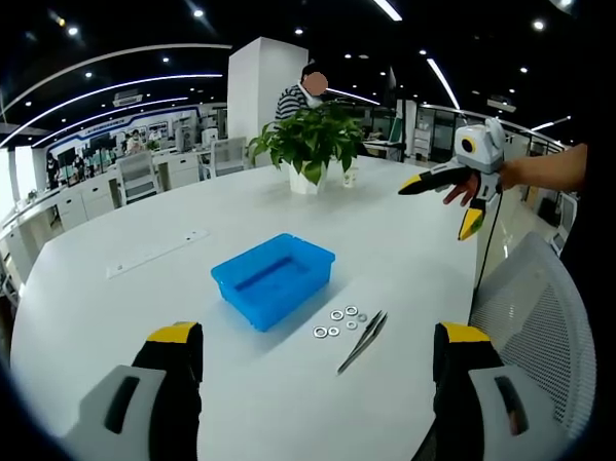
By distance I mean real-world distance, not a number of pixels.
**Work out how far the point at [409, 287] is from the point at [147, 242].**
Around 622 millimeters, point to point.

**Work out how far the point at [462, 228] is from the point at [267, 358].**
Around 293 millimeters, point to point.

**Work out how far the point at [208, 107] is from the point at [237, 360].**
Around 6656 millimeters, point to point.

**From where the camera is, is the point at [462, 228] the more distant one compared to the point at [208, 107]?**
no

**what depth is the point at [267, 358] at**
Estimated at 230 millimeters.

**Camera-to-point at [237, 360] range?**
223 millimeters or so.

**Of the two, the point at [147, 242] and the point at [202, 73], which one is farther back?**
The point at [202, 73] is more distant.

